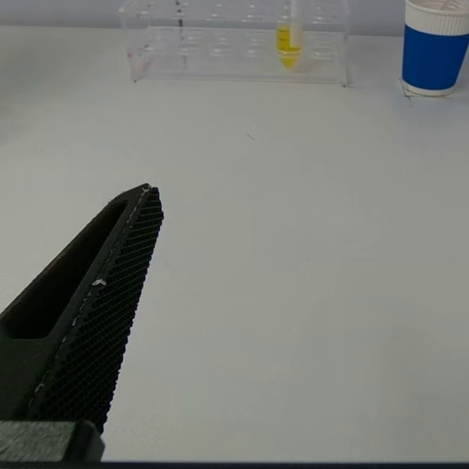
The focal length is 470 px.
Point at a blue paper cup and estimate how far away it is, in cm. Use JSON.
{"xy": [438, 28], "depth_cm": 45.3}
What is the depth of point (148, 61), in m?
0.528
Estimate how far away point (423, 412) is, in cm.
22.6
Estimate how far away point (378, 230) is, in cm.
33.1
